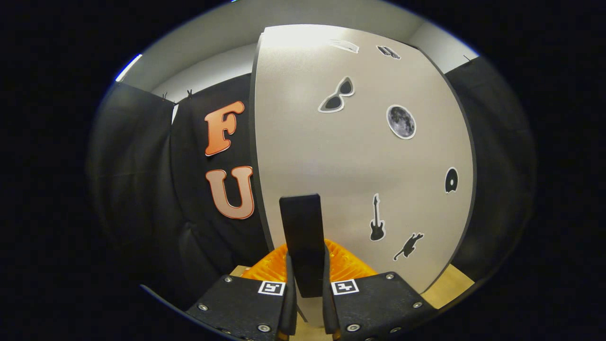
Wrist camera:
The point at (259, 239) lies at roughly 28.3 in from the camera.
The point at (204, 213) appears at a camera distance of 30.5 in.
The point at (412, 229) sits 6.2 in from the camera.
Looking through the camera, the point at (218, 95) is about 29.2 in away.
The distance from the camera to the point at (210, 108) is 29.3 in.
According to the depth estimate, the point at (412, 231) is 6.2 in from the camera.
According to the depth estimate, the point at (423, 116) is 5.6 in from the camera.
